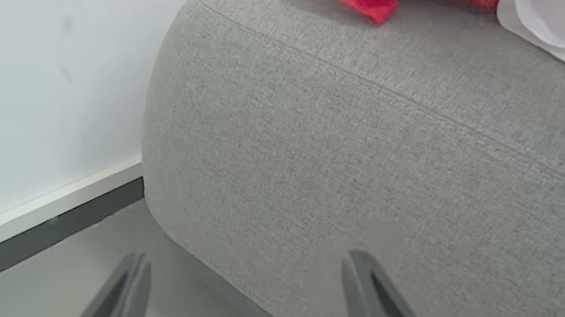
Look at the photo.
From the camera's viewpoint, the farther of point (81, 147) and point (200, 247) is point (81, 147).
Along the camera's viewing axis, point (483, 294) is 292 mm out.
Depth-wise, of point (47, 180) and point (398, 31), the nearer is point (398, 31).
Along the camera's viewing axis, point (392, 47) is 344 mm out.
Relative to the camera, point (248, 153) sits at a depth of 369 mm.
